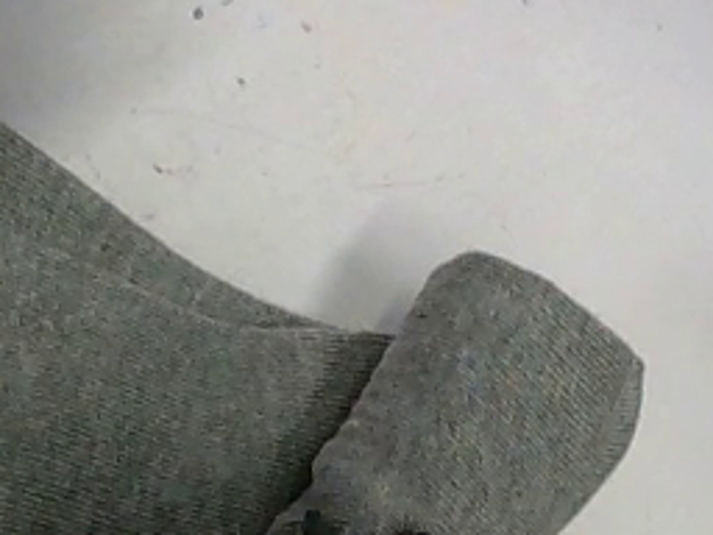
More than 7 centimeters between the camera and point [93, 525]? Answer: Yes
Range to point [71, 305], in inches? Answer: 6 inches
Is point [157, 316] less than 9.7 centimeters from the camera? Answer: No
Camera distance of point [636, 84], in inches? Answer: 10 inches
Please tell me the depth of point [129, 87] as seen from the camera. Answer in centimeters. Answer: 18 centimeters
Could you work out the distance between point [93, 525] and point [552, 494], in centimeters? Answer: 7 centimeters
